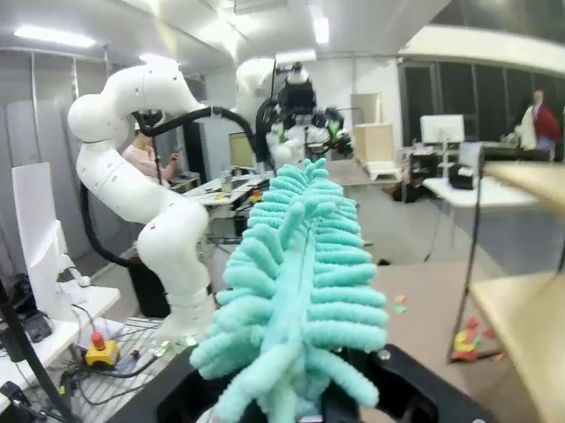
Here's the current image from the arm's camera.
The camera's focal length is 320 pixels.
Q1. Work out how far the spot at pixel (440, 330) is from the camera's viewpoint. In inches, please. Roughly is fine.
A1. About 22 inches.

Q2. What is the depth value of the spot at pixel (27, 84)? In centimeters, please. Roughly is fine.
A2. About 233 centimeters.

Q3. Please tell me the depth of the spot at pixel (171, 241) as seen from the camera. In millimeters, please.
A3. About 617 millimeters.

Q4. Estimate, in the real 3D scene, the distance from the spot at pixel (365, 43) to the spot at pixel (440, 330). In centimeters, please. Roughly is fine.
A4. About 488 centimeters.

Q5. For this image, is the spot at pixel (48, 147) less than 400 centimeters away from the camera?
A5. Yes.

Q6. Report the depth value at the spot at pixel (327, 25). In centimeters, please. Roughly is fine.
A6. About 358 centimeters.

